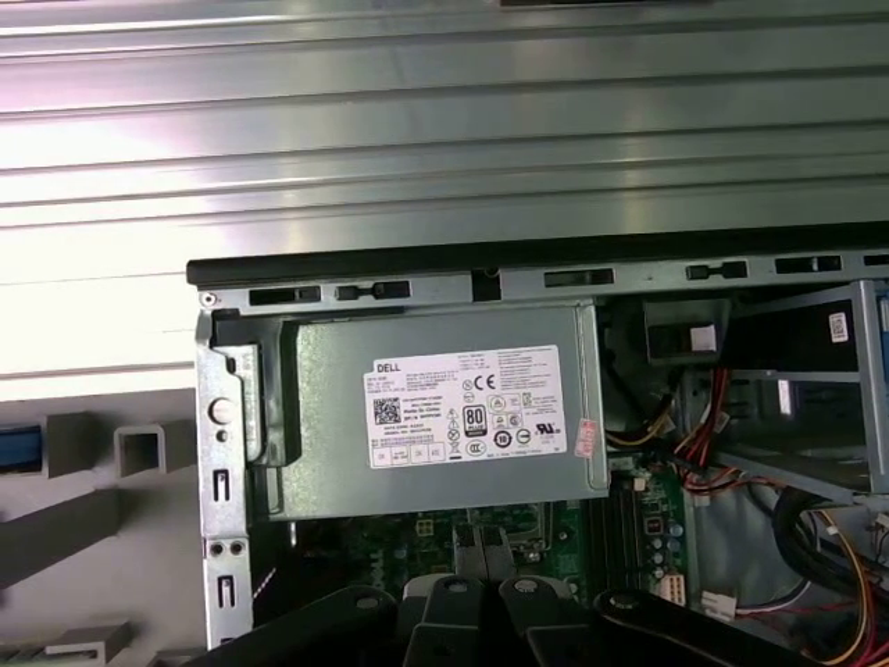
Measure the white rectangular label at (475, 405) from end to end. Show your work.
True span ≈ 7.7 cm
Opposite edges: (367, 415), (561, 398)
Span in pixels = √((561 − 367)² + (415 − 398)²) = 195 px
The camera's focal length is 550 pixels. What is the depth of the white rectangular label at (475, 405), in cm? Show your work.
Depth = focal length × true span ÷ span in pixels = 550 × 7.7 ÷ 195 = 21.7 cm
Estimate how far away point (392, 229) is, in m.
0.379
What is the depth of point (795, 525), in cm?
32.0
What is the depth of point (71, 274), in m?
0.371
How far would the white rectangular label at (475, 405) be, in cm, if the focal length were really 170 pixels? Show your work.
Depth = focal length × true span ÷ span in pixels = 170 × 7.7 ÷ 195 = 6.7 cm
